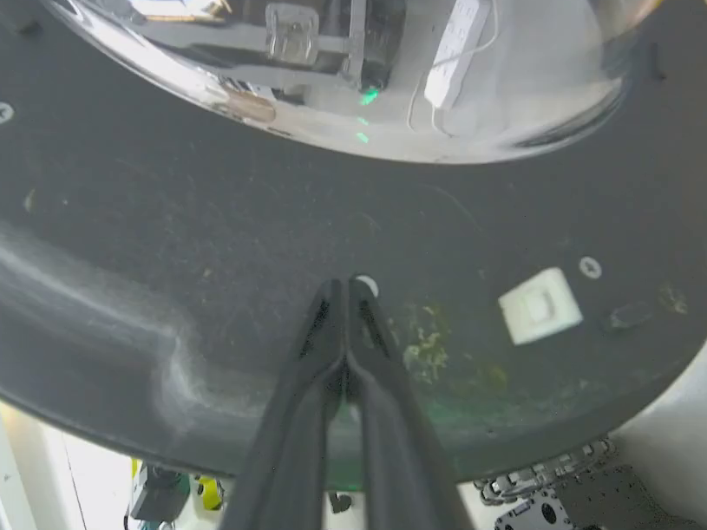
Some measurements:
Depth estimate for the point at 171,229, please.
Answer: about 0.118 m
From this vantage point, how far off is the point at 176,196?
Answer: about 0.123 m
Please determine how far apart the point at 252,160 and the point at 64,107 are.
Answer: about 0.059 m
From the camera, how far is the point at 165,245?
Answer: about 0.115 m
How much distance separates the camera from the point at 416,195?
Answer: about 0.144 m
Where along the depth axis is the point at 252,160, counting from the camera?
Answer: about 0.135 m
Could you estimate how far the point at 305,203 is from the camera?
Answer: about 0.132 m
